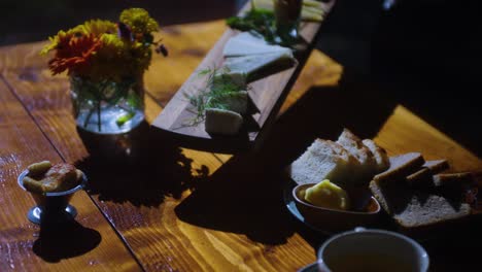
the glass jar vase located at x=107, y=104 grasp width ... 9cm
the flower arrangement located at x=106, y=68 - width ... 15cm
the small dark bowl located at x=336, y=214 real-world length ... 8cm
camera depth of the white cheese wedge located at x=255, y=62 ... 133cm
